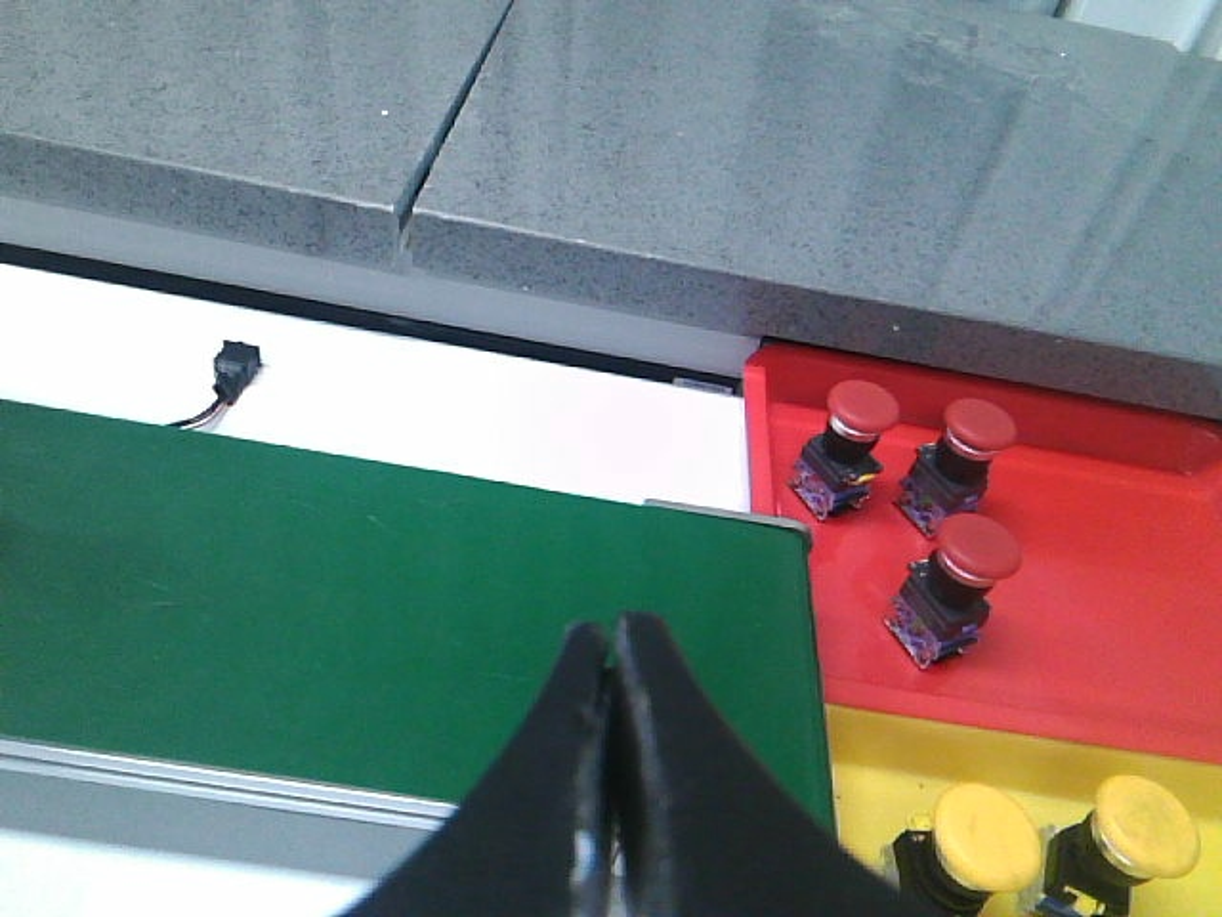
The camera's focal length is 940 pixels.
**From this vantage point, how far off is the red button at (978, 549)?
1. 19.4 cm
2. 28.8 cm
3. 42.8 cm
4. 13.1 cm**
3

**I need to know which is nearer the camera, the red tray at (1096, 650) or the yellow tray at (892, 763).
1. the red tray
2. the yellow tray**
2

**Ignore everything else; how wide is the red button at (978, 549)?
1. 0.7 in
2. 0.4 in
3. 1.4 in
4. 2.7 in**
3

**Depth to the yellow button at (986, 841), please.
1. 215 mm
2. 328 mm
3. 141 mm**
2

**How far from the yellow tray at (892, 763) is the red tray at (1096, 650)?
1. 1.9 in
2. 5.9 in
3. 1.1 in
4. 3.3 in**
2

